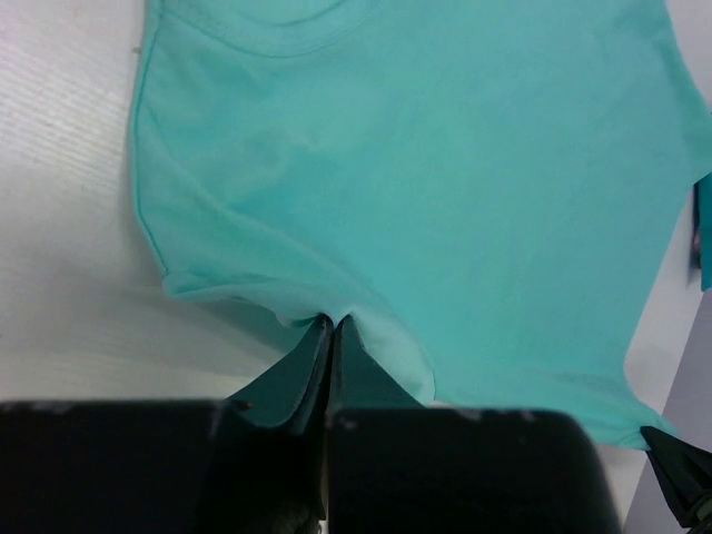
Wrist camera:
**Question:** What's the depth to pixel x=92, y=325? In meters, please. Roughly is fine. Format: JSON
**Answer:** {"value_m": 0.19}

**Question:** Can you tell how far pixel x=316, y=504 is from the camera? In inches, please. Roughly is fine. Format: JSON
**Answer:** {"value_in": 3}

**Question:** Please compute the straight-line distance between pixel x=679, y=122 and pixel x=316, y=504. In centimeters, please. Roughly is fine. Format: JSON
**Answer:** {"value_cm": 62}

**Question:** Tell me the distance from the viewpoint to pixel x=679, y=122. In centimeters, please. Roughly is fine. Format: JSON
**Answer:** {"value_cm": 50}

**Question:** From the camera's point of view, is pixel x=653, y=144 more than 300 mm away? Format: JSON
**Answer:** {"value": true}

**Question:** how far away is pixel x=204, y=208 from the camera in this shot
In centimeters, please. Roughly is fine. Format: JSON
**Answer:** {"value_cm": 20}

